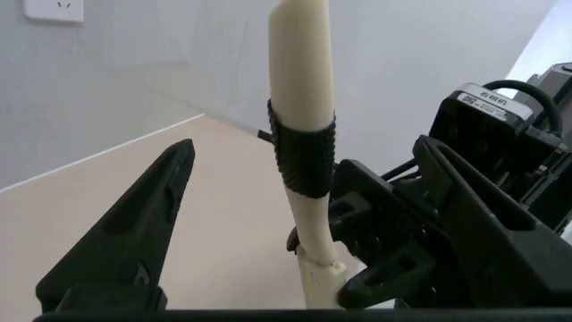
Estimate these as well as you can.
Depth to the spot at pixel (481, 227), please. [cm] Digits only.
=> 8.4
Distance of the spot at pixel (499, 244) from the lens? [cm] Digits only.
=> 7.7
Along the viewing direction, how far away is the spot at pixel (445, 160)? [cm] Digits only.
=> 10.7
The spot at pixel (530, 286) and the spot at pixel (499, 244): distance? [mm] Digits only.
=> 12
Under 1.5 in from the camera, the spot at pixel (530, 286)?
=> nope
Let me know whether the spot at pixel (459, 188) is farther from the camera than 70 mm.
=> yep
